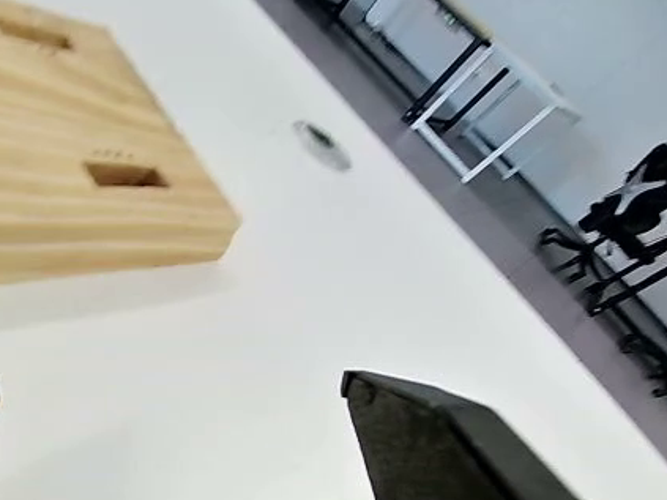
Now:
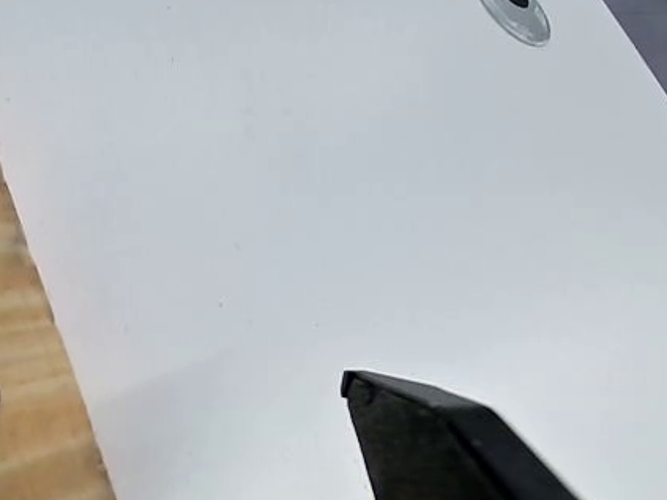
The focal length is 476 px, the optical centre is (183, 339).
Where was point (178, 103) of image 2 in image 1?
hidden
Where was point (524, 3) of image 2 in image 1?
[329, 146]
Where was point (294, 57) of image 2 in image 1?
hidden
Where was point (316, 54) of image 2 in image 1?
hidden
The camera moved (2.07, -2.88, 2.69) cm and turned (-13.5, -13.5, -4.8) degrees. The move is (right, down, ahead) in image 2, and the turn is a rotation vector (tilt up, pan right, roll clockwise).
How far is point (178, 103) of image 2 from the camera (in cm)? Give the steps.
In image 1: hidden, so can't triangulate
Depth ≈ 17.2 cm
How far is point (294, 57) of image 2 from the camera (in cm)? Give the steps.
In image 1: hidden, so can't triangulate
Depth ≈ 19.6 cm
